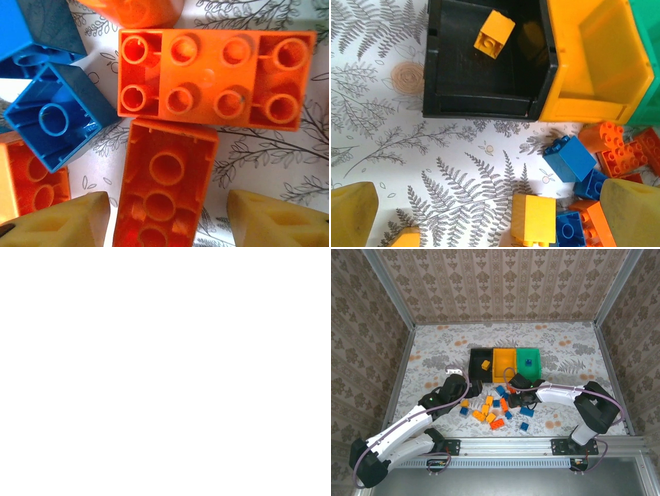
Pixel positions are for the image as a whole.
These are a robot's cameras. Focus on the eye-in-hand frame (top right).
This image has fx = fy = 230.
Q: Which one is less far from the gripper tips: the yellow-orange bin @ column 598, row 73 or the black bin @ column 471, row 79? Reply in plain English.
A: Of the yellow-orange bin @ column 598, row 73 and the black bin @ column 471, row 79, the fingers are closer to the black bin.
